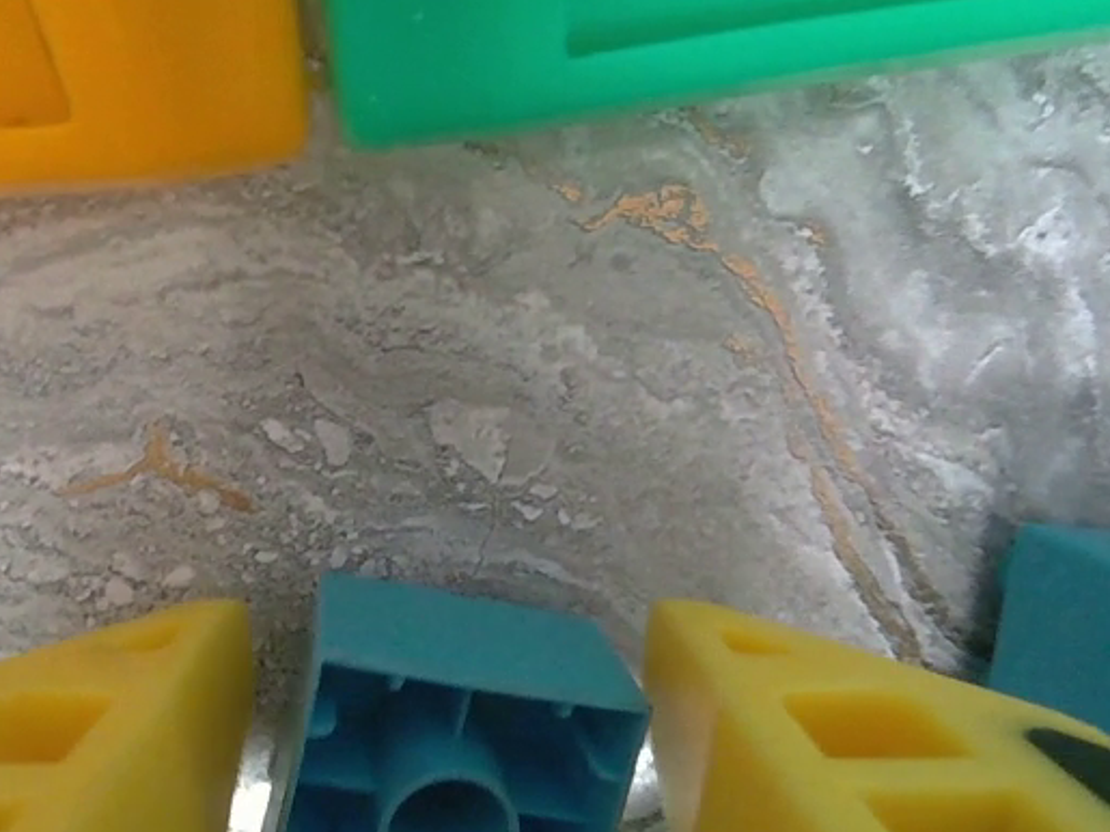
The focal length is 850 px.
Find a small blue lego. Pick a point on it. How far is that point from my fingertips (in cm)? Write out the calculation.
Where the fingertips would meet: pixel (447, 649), depth ≈ 9.3 cm
Small blue lego: pixel (458, 686), depth ≈ 7.9 cm
Forward = object depth - fingertip depth = 7.9 - 9.3 = -1.4 cm
Right of the fingertips ≈ 0.1 cm
Down from the fingertips ≈ -0.2 cm
Total distance = sqrt(forward^2 + right^2 + down^2) = sqrt((-1.4)^2 + 0.1^2 + (-0.2)^2) = 1.4 cm
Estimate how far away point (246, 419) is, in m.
0.094
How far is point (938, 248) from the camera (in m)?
0.101
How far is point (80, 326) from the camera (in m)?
0.091
